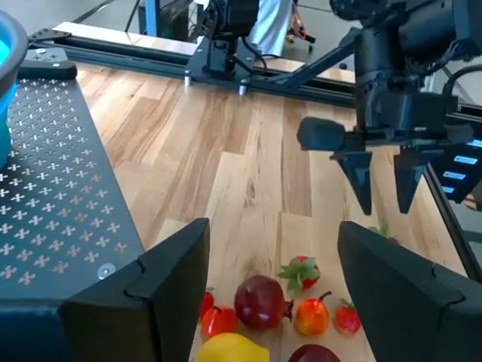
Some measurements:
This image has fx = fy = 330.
The alignment correction needed for the lemon near (229,347) in the end effector's frame is 2.4 centimetres left and 15.7 centimetres down.
The lateral correction needed for the perforated stand near (39,236) is to the left.
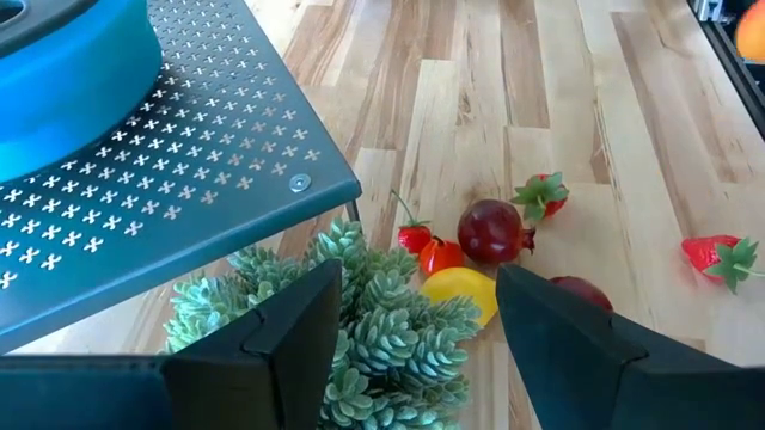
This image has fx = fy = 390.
The lateral correction needed for the strawberry near (543,195) is to the right.
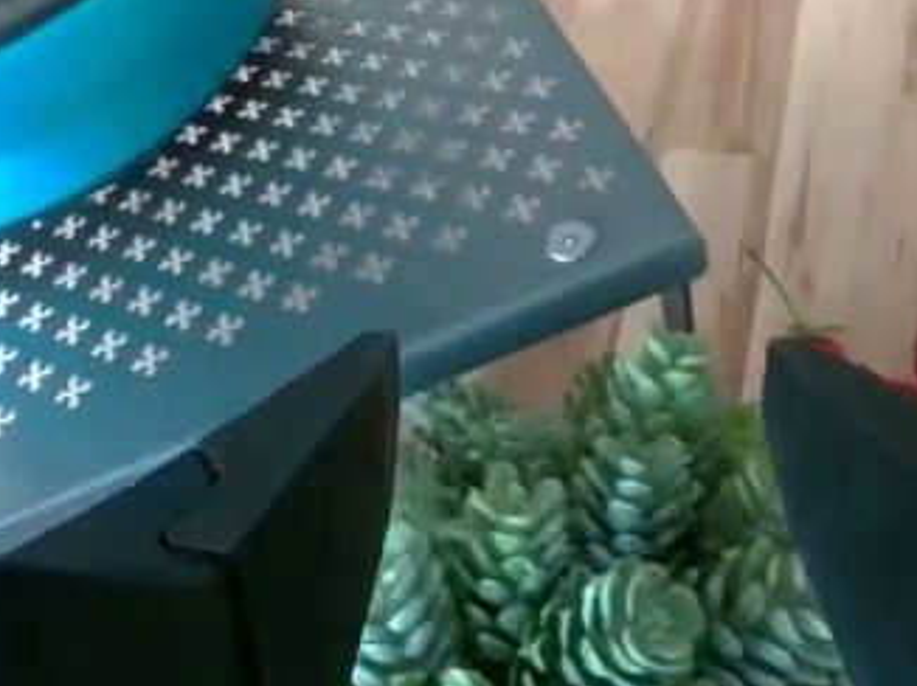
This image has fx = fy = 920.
The lateral correction needed for the perforated metal rack near (412,189) is to the left.
